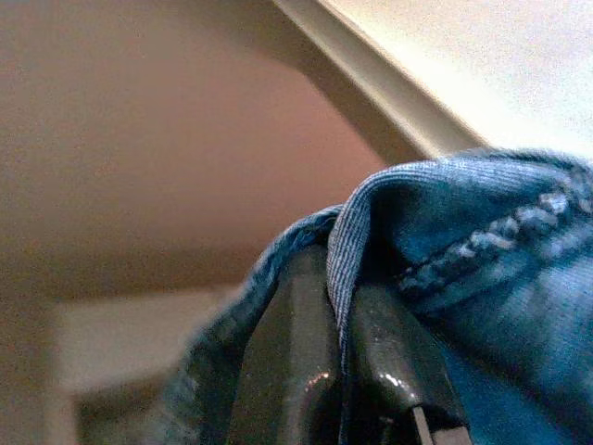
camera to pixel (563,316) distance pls roughly 7.1 cm
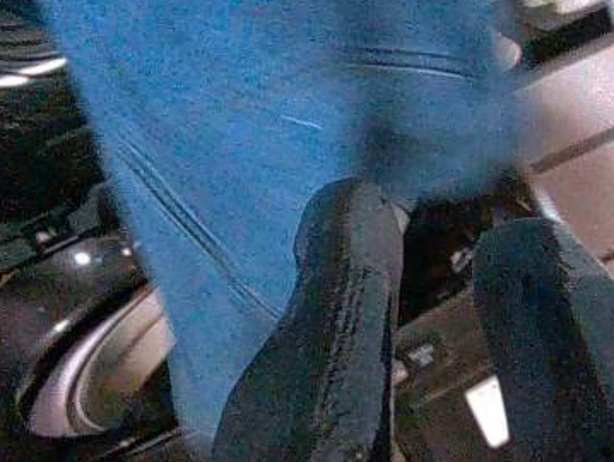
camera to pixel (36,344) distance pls roughly 74.7 cm
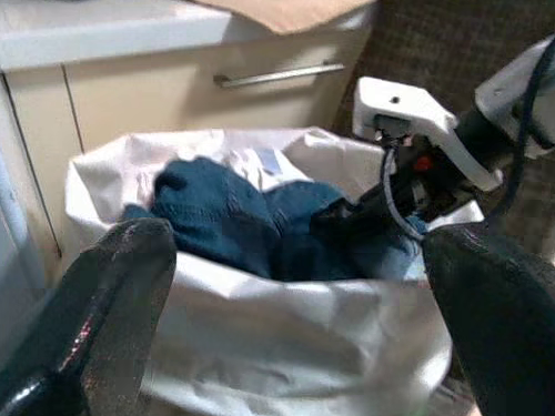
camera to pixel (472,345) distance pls roughly 8.3 cm
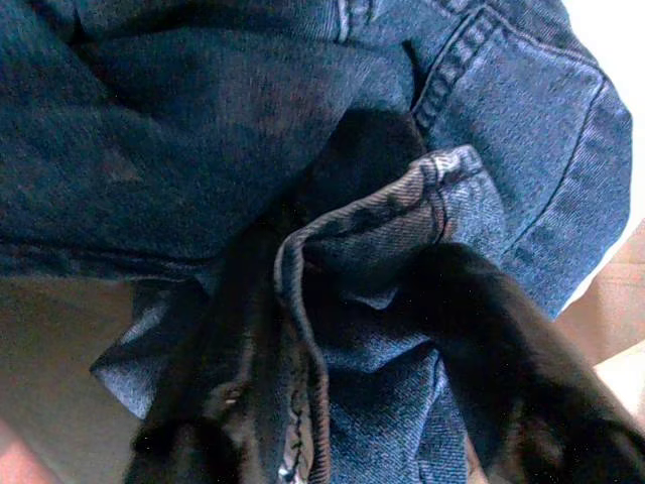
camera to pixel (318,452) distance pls roughly 8.1 cm
